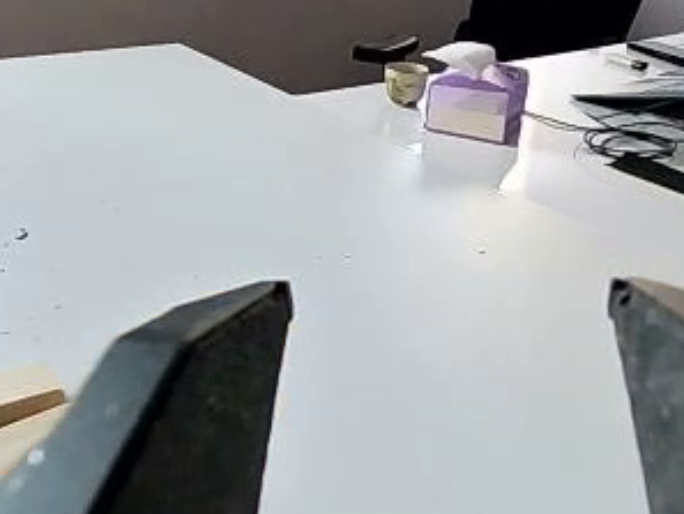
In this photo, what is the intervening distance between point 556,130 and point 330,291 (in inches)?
17.51

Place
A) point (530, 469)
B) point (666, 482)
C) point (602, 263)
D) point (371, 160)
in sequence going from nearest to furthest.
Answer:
point (666, 482) → point (530, 469) → point (602, 263) → point (371, 160)

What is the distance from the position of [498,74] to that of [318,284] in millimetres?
391

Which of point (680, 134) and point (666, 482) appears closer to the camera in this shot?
point (666, 482)

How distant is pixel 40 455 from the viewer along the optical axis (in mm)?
69

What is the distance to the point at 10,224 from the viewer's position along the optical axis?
56.4 cm

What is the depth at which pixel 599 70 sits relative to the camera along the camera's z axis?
3.431 ft

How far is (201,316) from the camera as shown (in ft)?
0.290

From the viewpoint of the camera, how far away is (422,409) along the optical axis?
37.9 centimetres

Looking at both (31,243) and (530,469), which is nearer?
(530,469)

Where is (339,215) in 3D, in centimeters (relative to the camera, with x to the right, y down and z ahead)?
(-0.1, -3.4, 58.9)

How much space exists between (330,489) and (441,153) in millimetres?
456

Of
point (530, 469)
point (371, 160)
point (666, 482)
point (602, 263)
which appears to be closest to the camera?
point (666, 482)

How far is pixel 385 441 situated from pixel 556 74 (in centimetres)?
80.0

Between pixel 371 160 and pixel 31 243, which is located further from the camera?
pixel 371 160

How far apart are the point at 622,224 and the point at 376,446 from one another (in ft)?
1.118

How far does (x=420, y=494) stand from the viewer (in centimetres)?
32.8

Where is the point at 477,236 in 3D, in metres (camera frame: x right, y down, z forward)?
(0.110, -0.017, 0.558)

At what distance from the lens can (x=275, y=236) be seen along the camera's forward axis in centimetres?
55.4

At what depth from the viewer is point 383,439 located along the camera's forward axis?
0.361 m

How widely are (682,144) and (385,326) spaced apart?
515mm

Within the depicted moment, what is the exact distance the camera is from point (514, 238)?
555 millimetres

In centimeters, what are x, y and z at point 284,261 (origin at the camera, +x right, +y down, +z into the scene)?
(-4.0, 0.3, 51.9)
